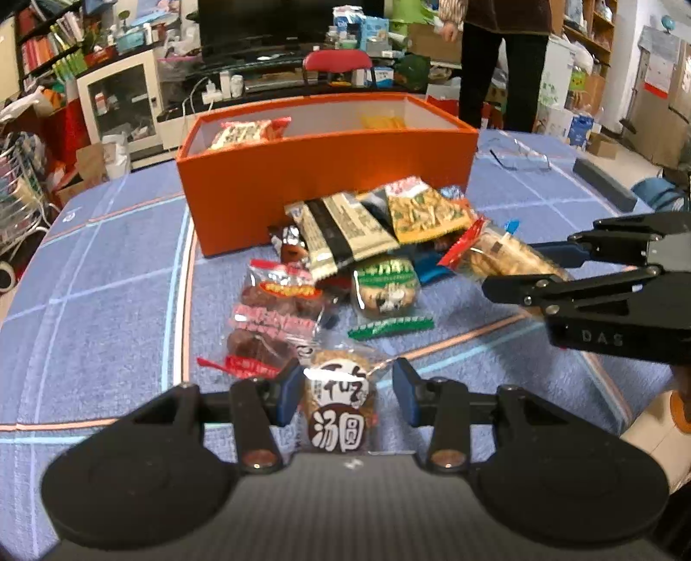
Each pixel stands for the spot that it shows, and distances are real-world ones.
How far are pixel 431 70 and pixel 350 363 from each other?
5.877ft

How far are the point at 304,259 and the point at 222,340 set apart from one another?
92 mm

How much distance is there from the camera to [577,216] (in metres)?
0.375

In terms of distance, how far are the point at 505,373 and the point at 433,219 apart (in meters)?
0.132

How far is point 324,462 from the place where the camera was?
6.0 centimetres

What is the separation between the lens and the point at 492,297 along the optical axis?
0.597 ft

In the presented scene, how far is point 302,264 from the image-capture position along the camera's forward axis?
251 mm

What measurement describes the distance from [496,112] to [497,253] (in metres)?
1.724

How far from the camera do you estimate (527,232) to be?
13.16 inches

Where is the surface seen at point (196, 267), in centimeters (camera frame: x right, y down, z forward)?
(-15.2, -1.8, 27.8)

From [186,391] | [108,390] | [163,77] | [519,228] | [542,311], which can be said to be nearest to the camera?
[186,391]

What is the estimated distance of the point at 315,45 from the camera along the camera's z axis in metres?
1.360

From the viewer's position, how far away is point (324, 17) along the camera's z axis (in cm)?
125.7

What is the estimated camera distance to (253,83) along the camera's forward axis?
1.279m

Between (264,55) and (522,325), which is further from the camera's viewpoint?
(264,55)

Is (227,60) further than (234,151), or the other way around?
(227,60)

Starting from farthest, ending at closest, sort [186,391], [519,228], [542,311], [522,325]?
[519,228]
[522,325]
[542,311]
[186,391]

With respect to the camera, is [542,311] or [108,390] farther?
[108,390]

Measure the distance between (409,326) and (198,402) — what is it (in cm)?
17.0

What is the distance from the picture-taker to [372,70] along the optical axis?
3.874ft

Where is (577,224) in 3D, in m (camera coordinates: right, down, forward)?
(0.304, -0.086, 0.360)

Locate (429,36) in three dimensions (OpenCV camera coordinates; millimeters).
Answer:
(387, -1334, 1301)

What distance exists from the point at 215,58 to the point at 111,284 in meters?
1.636
